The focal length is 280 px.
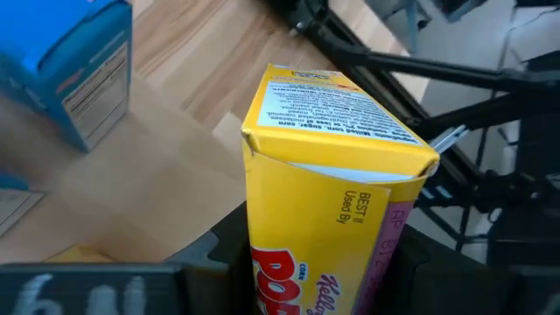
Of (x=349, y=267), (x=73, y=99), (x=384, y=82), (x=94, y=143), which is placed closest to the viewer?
(x=349, y=267)

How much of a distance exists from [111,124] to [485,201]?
2.344 feet

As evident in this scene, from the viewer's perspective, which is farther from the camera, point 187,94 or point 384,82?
point 384,82

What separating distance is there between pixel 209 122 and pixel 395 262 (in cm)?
34.6

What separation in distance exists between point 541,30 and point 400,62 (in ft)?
12.359

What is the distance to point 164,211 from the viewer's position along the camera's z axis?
203 millimetres

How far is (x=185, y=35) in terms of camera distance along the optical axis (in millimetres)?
386

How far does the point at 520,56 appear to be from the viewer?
8.936 ft

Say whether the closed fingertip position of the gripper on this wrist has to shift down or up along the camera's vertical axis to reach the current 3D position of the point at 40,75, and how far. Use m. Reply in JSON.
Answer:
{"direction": "up", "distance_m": 0.045}

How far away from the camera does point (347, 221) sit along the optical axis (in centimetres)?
5.7

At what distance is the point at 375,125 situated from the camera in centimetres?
6.7

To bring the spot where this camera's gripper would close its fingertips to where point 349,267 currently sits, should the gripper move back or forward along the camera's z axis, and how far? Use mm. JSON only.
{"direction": "back", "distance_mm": 47}

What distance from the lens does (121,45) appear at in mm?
116

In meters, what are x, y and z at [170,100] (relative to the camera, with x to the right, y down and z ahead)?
(-0.087, -0.046, 0.219)

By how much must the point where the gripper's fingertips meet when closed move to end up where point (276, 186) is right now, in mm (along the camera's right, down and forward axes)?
(-11, -14, -53)

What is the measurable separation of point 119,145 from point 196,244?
0.164 m

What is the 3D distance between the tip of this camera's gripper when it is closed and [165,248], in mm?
136

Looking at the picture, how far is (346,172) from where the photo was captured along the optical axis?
0.180 feet

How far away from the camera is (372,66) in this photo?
0.475m

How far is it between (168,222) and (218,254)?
6.24 inches

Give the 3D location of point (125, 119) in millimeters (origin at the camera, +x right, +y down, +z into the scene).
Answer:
(-112, -29, 201)

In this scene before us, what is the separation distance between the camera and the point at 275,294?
6.9cm

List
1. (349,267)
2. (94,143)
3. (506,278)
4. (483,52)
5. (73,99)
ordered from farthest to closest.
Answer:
(483,52), (94,143), (73,99), (349,267), (506,278)

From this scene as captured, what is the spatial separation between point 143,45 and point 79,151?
0.743 ft

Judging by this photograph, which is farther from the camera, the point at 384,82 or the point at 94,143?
the point at 384,82

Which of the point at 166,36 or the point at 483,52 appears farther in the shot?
the point at 483,52

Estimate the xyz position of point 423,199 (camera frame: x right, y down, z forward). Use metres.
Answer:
(0.349, 0.096, 0.694)
